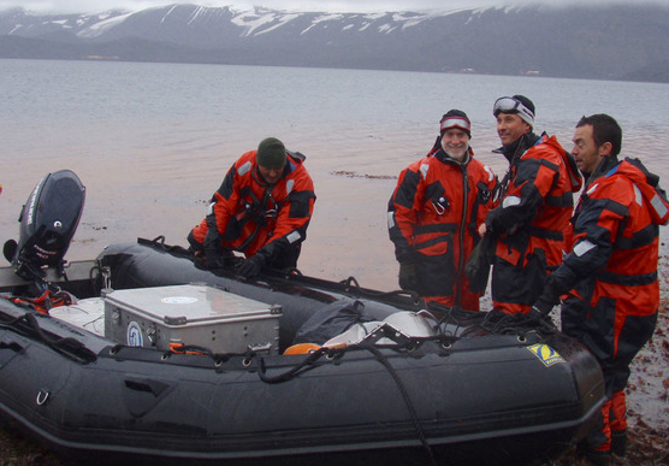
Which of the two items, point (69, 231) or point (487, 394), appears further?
point (69, 231)

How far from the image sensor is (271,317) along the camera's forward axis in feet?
11.6

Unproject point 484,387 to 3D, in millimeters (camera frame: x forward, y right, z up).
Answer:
(2847, 558, -573)

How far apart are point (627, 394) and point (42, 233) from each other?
12.0ft

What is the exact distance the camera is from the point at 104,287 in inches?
213

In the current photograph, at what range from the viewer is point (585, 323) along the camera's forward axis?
3.27 meters

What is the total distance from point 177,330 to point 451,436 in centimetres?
126

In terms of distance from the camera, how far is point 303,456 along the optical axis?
9.37 ft

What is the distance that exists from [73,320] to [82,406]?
4.19ft

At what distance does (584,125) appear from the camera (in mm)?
3360

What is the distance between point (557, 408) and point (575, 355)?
26 cm

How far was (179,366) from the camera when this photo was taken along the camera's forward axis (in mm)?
3121

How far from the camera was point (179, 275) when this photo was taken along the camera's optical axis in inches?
191

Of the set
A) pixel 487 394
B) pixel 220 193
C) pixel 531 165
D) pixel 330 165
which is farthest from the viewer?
pixel 330 165

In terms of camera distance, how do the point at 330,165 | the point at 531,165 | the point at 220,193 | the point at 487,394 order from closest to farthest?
the point at 487,394
the point at 531,165
the point at 220,193
the point at 330,165

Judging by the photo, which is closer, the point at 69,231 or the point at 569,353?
the point at 569,353

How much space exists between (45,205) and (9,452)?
1.75 meters

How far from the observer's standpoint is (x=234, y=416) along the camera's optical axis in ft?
9.52

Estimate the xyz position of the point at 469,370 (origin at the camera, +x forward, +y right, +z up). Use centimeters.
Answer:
(290, 51, -52)

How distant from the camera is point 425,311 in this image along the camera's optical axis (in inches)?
139

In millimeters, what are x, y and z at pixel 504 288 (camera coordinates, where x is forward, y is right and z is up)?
(3653, 816, -265)

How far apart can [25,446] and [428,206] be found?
2336 mm
